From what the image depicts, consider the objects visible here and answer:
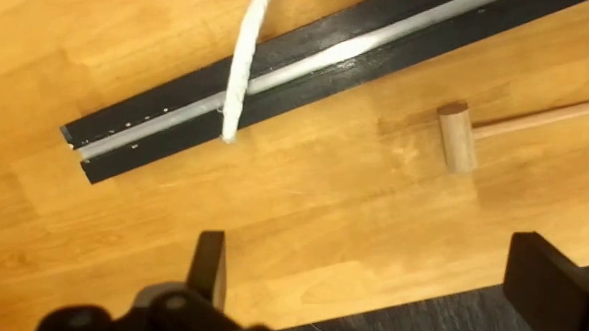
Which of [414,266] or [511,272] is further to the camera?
[414,266]

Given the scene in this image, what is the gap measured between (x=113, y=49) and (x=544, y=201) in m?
0.485

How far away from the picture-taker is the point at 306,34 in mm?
482

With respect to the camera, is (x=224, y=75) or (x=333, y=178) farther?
(x=333, y=178)

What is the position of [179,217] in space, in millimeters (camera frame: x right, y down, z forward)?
(-137, 62, 615)

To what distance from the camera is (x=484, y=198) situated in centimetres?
57.2

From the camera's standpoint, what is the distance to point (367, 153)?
569mm

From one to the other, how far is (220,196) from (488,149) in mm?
294

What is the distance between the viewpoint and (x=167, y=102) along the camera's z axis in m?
0.513

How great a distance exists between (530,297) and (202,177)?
0.479m

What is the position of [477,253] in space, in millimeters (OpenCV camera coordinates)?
(205, 99, 593)

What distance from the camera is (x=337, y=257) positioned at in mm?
611

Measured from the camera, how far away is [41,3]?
0.551 meters

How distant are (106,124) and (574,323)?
1.573 feet

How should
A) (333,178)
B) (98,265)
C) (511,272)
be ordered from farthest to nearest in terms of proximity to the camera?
(98,265) → (333,178) → (511,272)

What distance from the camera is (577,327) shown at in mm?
127

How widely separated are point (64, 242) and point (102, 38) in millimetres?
260

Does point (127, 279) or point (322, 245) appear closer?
point (322, 245)

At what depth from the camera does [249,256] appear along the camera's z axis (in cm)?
62.1

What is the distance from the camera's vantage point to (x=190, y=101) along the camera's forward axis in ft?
1.673

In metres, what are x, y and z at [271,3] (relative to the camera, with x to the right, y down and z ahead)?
(-0.024, -0.160, 0.530)

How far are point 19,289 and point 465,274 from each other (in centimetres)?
56.5

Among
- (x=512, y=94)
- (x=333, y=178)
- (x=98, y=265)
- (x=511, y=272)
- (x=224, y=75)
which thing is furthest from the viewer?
(x=98, y=265)
